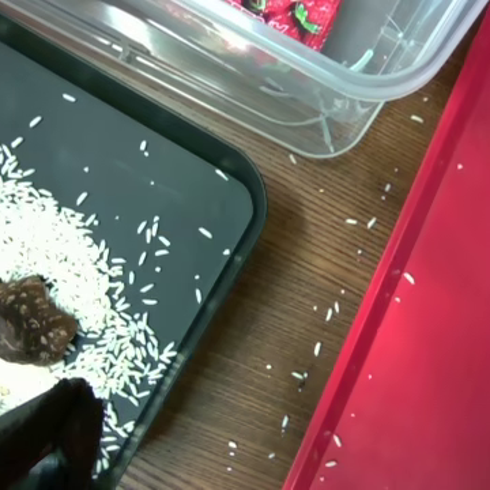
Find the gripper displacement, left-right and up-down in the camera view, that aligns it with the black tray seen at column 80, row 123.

left: 10.8 centimeters, up: 3.4 centimeters

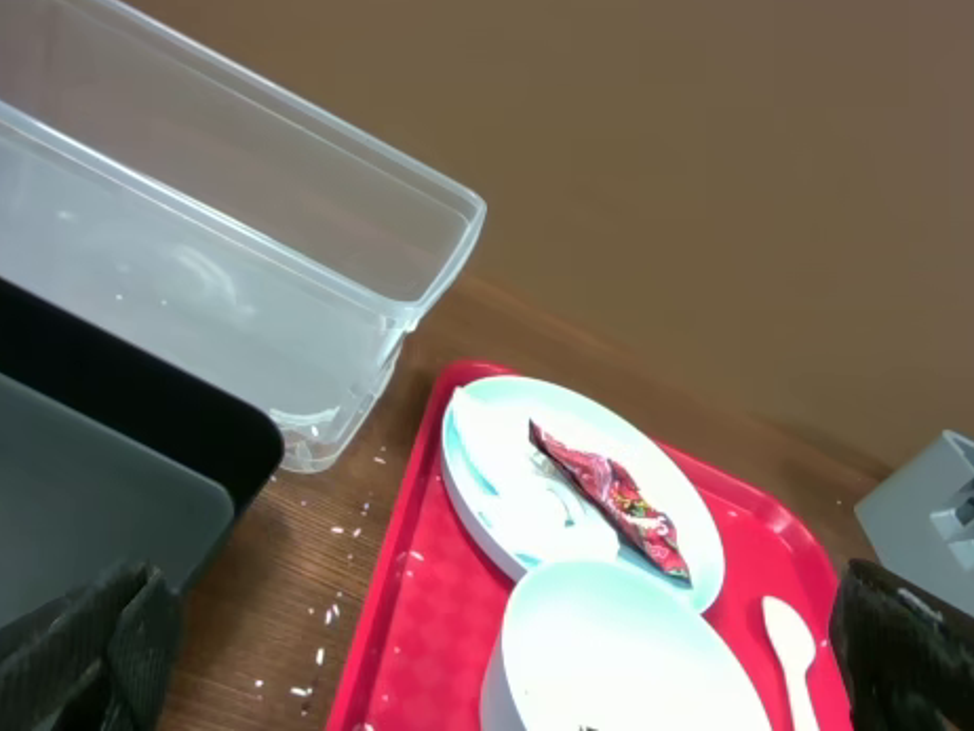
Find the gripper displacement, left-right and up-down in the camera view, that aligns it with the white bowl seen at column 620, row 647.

right: 5.1 centimeters, down: 17.4 centimeters

